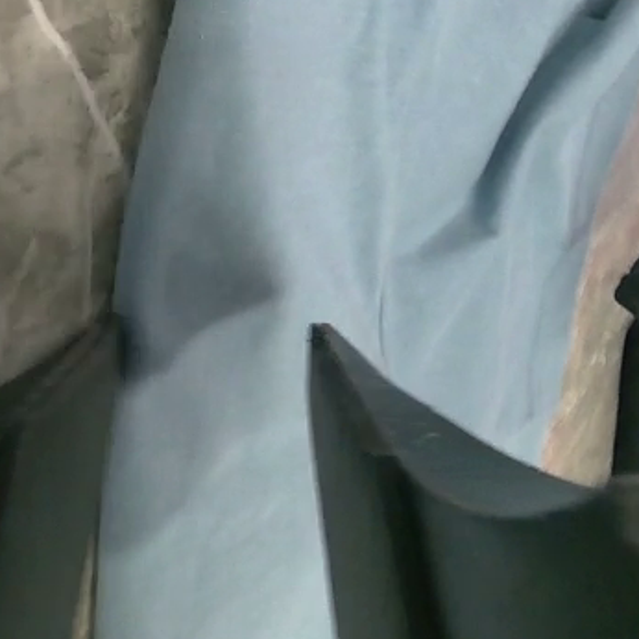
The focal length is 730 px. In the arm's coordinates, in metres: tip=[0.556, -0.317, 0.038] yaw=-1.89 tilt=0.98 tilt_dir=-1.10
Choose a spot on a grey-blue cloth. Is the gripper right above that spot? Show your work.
Grey-blue cloth: at (423, 4)
Spot straight below the gripper: (173, 322)
Error right in the image ≈ 0.084 m
Error up in the image ≈ 0.071 m
Image right, in the arm's axes = (cos(yaw), sin(yaw)) = (cos(-1.89), sin(-1.89)) = (-0.314, -0.949)
Image up, in the arm's axes = (-sin(yaw), cos(yaw)) = (0.949, -0.314)
Move = error right × image right + error up × image up = 0.084 × (-0.314, -0.949) + 0.071 × (0.949, -0.314) = (0.041, -0.102) m
Goal = tip + move = (0.556, -0.317) + (0.041, -0.102) = (0.597, -0.419) m
Distance to move = √(0.041² + (-0.102)²) = 0.110 m
Lined up (within 0.02 m)? 0.110 ≥ 0.02, so no
